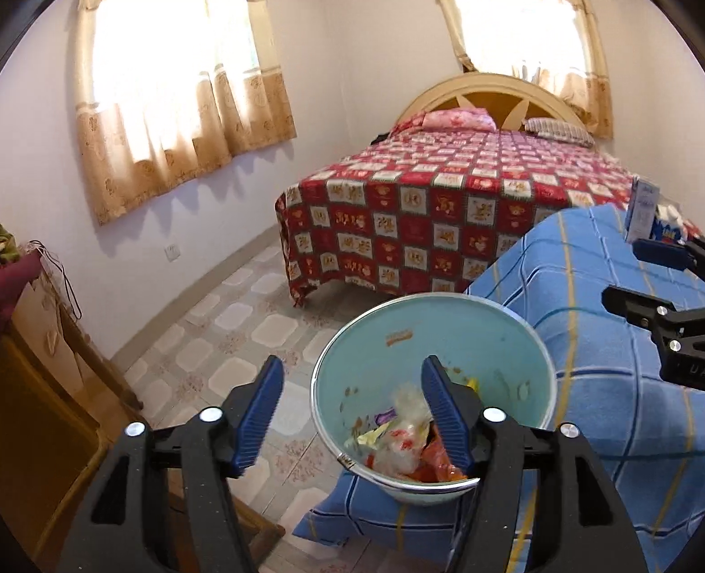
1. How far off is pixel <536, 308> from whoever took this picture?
27.3 centimetres
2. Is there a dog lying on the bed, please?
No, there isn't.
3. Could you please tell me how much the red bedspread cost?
Sorry, the photo can't show that.
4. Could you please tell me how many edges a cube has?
Twelve edges.
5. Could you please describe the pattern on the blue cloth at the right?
It has a plaid pattern with yellow, white and dark lines.
